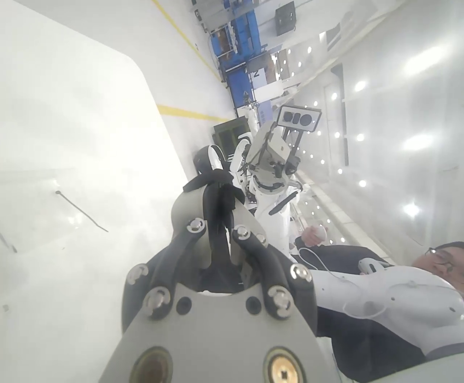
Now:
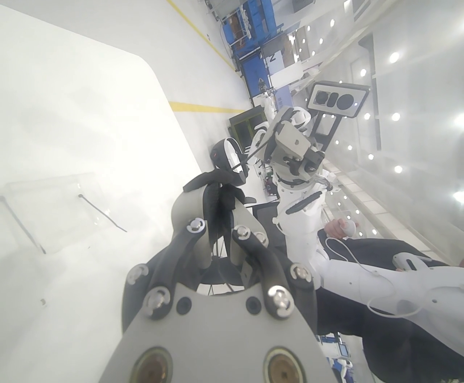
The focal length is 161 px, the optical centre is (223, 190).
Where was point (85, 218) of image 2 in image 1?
[63, 216]
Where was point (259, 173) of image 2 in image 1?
[241, 181]
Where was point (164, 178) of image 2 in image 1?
[149, 180]
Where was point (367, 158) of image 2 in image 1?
[336, 172]
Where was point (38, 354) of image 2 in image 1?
[0, 366]
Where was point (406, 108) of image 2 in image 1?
[369, 131]
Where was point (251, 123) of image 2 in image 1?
[235, 132]
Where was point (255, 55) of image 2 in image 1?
[240, 69]
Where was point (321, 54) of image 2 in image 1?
[299, 76]
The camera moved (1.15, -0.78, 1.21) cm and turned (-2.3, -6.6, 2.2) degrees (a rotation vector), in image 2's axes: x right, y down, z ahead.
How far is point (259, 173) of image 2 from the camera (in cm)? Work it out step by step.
In image 1: (241, 181)
Lens distortion: small
Corrected for the turn = (241, 181) rotated by (2.3, 6.6, -2.2) degrees = (260, 173)
Disparity in x = 260 - 259 = 1 px, too small to triangulate
Estimated depth ~ 463.3 cm
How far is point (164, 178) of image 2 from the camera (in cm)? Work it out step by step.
In image 1: (149, 180)
Lens distortion: small
Corrected for the turn = (149, 180) rotated by (2.3, 6.6, -2.2) degrees = (170, 176)
Disparity in x = 170 - 164 = 6 px, too small to triangulate
Estimated depth ~ 46.0 cm
